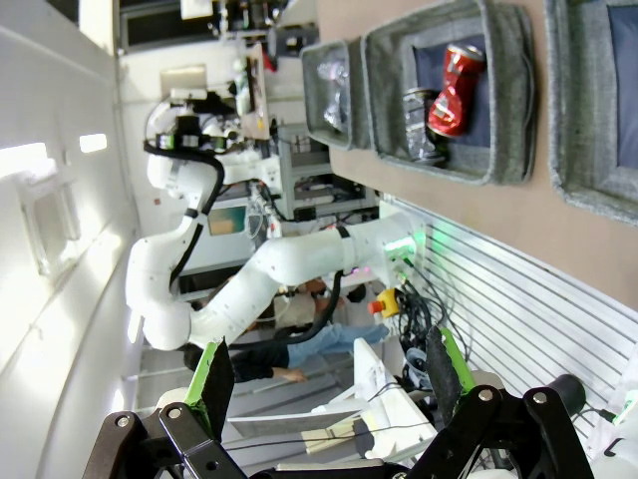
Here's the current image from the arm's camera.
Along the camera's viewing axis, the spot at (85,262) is 2.97 m out.
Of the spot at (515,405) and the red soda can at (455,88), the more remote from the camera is the red soda can at (455,88).
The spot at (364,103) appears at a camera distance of 0.64 m.
